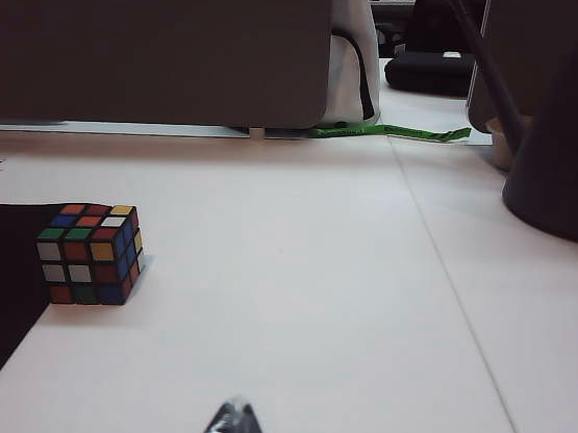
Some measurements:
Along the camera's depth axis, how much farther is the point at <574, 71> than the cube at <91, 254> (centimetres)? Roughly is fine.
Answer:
about 11 centimetres
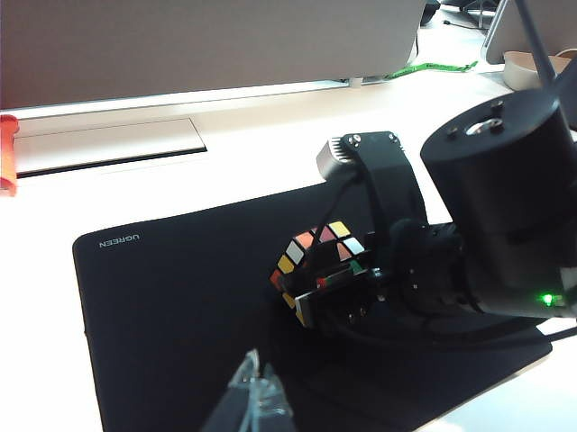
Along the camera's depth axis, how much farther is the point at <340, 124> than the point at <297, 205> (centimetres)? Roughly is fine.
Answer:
about 16 centimetres
